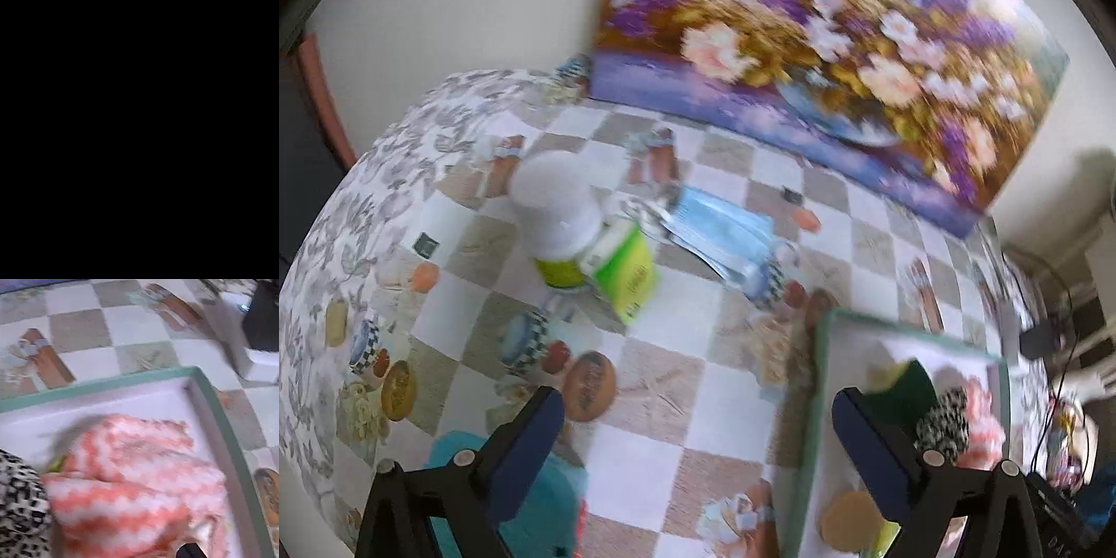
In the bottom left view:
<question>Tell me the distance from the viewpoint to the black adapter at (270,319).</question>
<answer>25.5 centimeters</answer>
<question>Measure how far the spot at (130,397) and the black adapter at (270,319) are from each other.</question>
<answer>15.6 centimeters</answer>
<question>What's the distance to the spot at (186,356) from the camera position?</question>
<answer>31.2 centimeters</answer>
